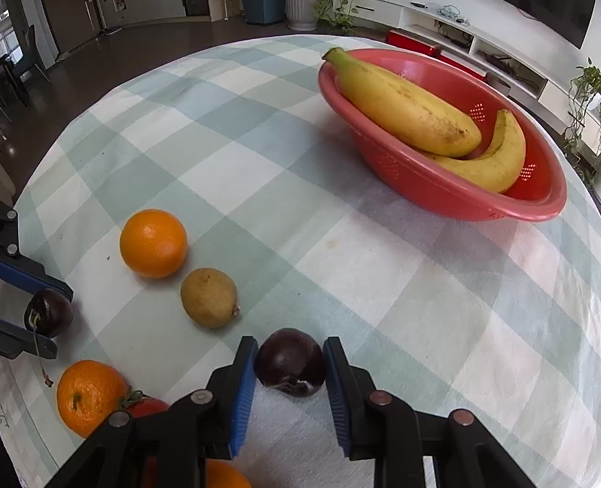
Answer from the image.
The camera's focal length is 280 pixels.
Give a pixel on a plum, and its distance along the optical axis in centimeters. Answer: (291, 362), 10 centimeters
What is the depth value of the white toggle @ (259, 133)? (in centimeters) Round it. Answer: not in frame
